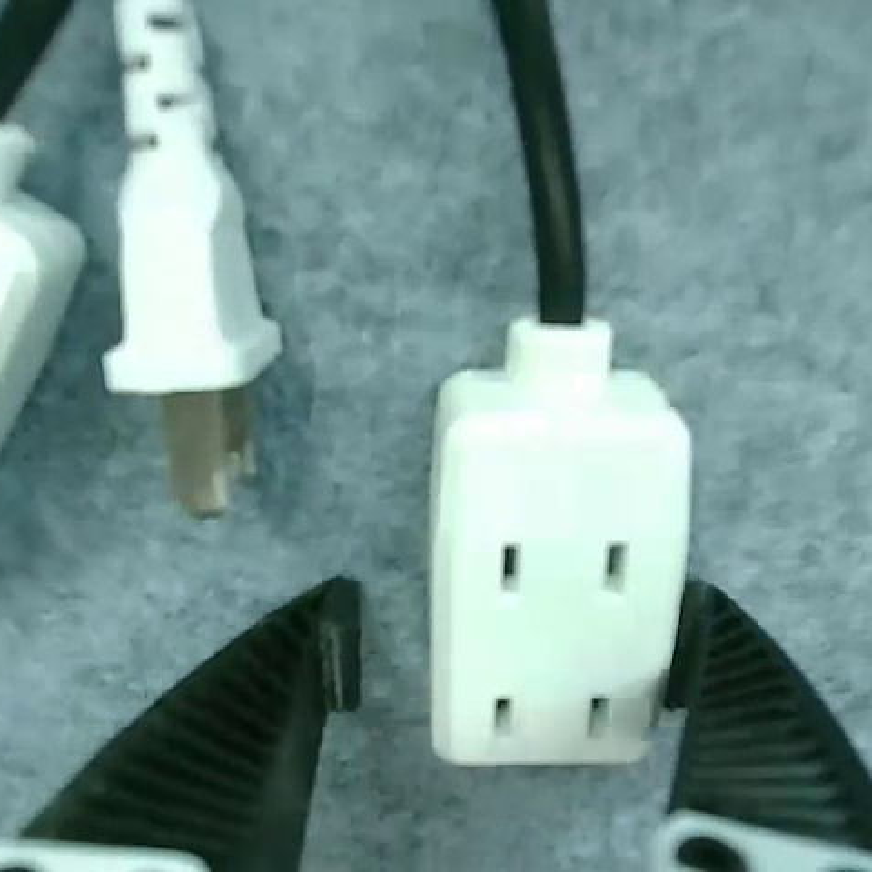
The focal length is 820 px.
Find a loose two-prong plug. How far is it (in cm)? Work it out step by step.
Location: (189, 300)
Opposite edges: (186, 507), (202, 42)
Apparent span = √((202 − 186)² + (507 − 42)²) = 465 px
True span ≈ 5.2 cm
Distance from the camera = focal length × true span / apparent span = 820 × 5.2 / 465 = 9.2 cm
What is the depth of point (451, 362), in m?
0.11
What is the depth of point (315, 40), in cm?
9.3
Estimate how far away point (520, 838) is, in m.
0.14
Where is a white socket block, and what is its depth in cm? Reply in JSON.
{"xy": [558, 527], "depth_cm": 9.3}
